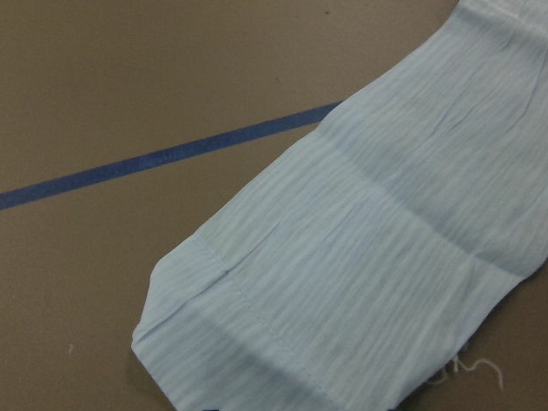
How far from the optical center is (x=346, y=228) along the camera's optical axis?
0.638ft

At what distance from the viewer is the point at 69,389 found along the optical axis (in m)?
0.163

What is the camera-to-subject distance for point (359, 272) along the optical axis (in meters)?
0.185

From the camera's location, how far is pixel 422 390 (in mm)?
164

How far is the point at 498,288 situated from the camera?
183 millimetres

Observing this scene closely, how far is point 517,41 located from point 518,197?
11.9cm

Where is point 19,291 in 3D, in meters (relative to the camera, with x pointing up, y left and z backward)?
(-0.039, 0.115, -0.182)

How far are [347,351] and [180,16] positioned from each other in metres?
0.234

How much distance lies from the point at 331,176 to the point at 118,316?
12.1 cm

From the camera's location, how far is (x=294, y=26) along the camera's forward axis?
0.880 ft

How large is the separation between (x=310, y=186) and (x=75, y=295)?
0.122 metres

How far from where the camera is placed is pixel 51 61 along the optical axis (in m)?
0.251

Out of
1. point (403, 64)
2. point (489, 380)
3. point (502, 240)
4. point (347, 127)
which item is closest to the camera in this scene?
point (489, 380)

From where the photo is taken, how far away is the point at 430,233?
0.637 ft

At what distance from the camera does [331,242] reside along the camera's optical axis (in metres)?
0.191

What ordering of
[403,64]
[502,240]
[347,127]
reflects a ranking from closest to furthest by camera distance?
[502,240]
[347,127]
[403,64]

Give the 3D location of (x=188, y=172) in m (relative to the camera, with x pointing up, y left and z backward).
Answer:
(0.017, 0.045, -0.213)

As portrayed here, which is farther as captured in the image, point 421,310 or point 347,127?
point 347,127

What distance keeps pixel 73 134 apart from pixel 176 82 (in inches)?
2.59

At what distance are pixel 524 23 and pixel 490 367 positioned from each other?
226 millimetres

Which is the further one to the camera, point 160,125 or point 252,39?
point 252,39

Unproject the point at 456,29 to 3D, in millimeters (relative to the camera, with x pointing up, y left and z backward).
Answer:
(115, -120, -266)
